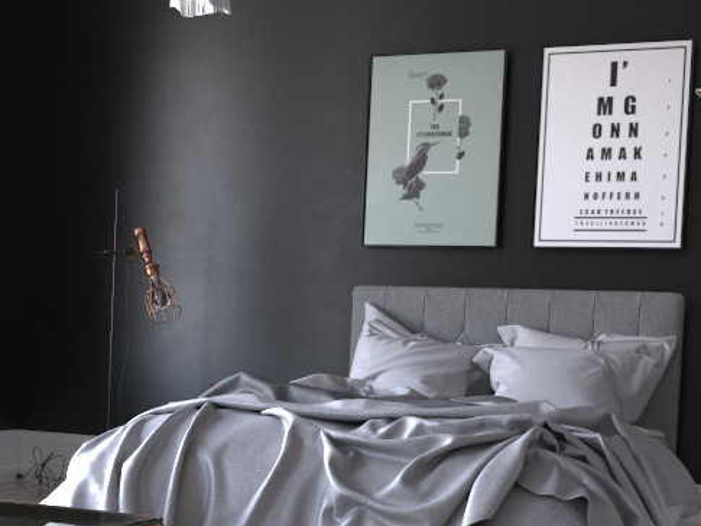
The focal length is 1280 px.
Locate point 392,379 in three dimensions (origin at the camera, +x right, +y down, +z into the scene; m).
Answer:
(0.21, 0.58, 6.40)

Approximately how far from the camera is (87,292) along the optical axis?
8002 millimetres

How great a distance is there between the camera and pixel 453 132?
23.5ft

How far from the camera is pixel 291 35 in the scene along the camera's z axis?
25.0 ft

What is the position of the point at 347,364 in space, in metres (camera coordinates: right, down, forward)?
(-0.02, 0.58, 7.32)

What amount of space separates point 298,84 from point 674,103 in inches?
84.2

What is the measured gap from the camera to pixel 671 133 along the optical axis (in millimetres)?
6723

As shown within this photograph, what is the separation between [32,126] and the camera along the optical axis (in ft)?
27.0

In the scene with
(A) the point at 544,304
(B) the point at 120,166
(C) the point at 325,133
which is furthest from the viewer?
(B) the point at 120,166

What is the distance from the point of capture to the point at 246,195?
765cm

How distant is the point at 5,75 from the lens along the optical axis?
8016mm

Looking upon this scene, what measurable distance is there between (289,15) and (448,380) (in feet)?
8.19

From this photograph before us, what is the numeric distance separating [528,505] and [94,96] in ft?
16.1

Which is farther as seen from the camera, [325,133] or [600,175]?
[325,133]

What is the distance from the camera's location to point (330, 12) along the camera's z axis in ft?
24.7

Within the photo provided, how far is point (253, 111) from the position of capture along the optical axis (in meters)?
7.67

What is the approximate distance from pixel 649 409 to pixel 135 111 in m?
3.60

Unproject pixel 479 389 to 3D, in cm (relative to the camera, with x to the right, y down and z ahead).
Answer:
(68, 66, 673)

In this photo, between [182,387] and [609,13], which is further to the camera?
[182,387]

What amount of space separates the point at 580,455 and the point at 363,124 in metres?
3.50

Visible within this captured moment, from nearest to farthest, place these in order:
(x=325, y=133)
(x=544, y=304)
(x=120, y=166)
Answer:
(x=544, y=304)
(x=325, y=133)
(x=120, y=166)

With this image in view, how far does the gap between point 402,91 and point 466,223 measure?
83 centimetres

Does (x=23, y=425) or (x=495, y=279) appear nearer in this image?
(x=495, y=279)
